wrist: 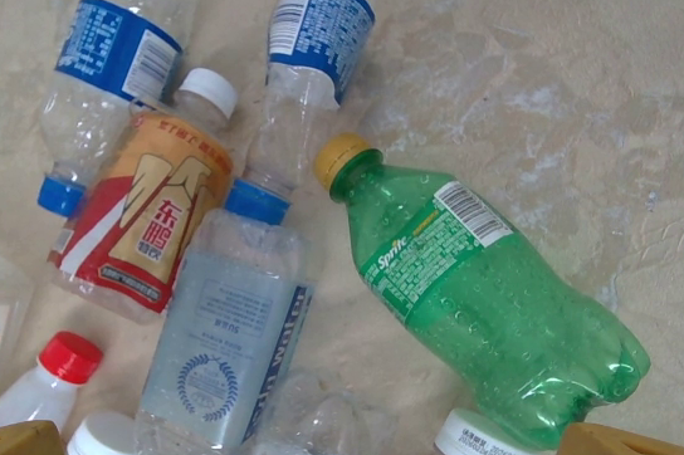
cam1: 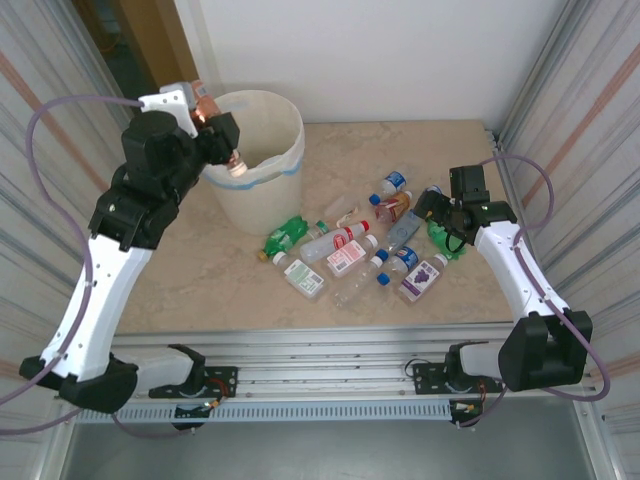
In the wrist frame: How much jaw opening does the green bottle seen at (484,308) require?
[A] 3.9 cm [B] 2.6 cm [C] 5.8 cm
C
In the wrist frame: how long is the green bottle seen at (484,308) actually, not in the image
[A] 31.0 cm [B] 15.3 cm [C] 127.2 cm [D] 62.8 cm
B
